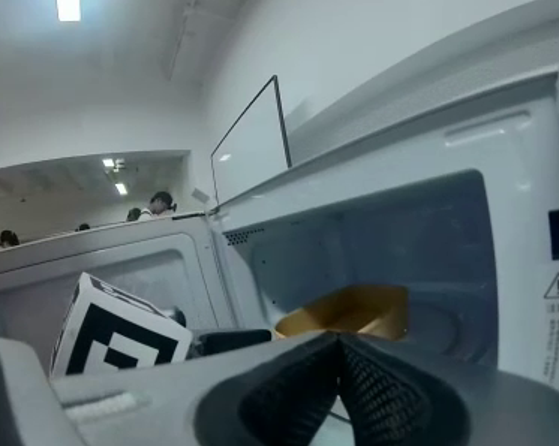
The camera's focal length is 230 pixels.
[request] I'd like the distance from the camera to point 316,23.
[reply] 37.4 inches
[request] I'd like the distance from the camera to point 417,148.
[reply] 3.8 inches
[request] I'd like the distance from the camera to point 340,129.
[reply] 43.3 inches
